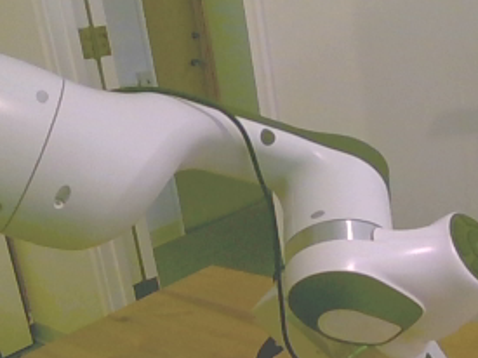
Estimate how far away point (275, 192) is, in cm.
61.4
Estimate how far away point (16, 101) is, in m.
0.396
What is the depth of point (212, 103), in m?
0.543
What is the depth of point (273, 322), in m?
0.702
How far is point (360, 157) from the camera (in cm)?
59.7
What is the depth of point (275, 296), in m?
0.682
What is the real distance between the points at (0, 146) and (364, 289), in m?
0.273
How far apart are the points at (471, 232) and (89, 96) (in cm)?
31.5
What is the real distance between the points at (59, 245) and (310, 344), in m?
0.324
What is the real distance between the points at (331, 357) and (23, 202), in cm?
37.1
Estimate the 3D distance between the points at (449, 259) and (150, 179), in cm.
23.9
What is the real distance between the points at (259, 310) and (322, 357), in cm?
7.9
